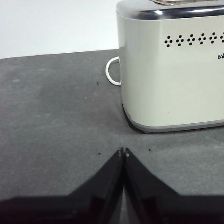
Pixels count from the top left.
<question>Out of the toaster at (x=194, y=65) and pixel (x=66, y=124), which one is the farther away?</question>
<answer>Pixel (x=66, y=124) is further.</answer>
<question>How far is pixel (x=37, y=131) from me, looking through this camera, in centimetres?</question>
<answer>Depth: 36.8 centimetres.</answer>
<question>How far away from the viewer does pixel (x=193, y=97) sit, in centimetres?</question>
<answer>Around 28.9 centimetres.</answer>
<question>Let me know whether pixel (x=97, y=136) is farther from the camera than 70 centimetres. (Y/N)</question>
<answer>N.</answer>
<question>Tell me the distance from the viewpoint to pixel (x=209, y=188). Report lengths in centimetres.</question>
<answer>Maybe 24.3 centimetres.</answer>
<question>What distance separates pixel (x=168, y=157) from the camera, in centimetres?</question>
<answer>Somewhere near 29.0 centimetres.</answer>
